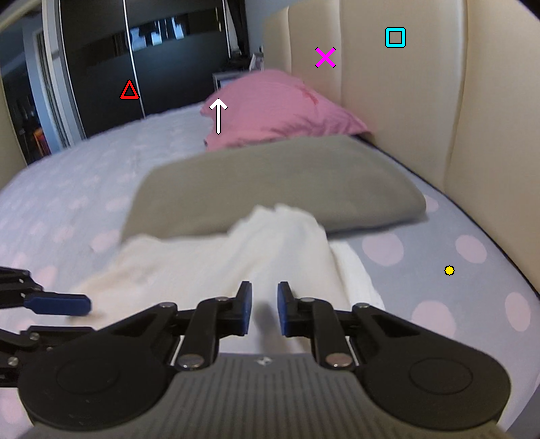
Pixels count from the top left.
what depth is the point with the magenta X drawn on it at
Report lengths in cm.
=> 73.6 centimetres
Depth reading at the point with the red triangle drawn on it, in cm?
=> 187.9 centimetres
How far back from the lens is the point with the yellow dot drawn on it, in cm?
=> 31.5 centimetres
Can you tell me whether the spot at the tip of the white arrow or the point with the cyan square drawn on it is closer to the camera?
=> the point with the cyan square drawn on it
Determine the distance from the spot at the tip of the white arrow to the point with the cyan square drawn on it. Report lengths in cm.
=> 70.7 centimetres
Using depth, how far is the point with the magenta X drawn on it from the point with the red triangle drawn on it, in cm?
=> 202.3 centimetres
